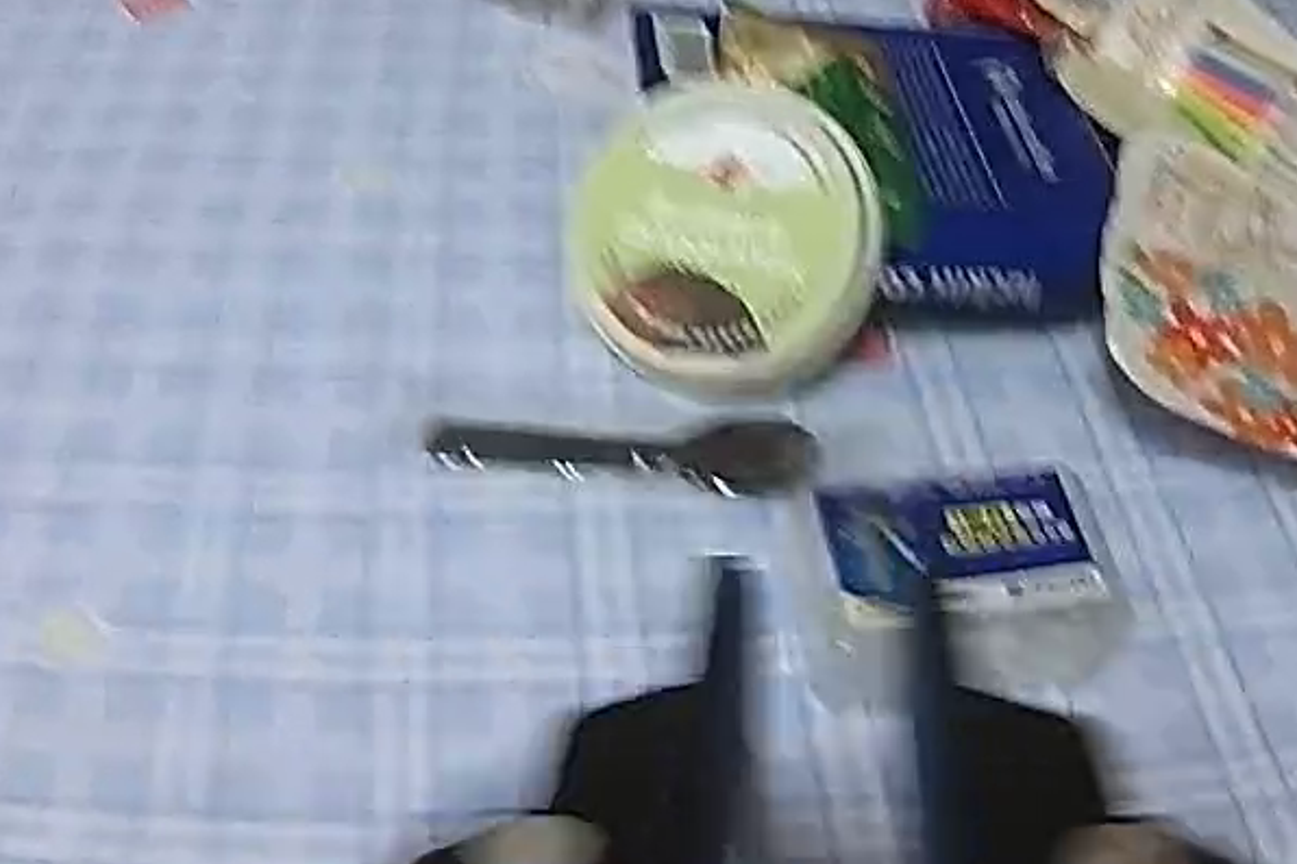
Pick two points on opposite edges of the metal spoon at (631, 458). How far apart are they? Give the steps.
Actual size ≈ 10.4 cm
Edges: (434, 458), (817, 458)
Size in pixels = 817 − 434 = 383 px
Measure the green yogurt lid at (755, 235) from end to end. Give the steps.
Actual size ≈ 8.6 cm
Edges: (569, 235), (882, 235)
Size in pixels = 882 − 569 = 313 px
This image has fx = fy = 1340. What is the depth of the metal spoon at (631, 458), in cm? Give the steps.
Depth = focal length × actual size ÷ size in pixels = 1340 × 10.4 ÷ 383 = 36.4 cm
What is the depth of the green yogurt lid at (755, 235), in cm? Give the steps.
Depth = focal length × actual size ÷ size in pixels = 1340 × 8.6 ÷ 313 = 36.8 cm
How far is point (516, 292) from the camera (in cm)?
39.5
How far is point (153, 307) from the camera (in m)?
0.361
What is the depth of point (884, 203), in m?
0.379
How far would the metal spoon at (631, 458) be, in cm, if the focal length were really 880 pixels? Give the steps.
Depth = focal length × actual size ÷ size in pixels = 880 × 10.4 ÷ 383 = 23.9 cm
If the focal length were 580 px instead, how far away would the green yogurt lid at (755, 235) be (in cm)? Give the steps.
Depth = focal length × actual size ÷ size in pixels = 580 × 8.6 ÷ 313 = 15.9 cm
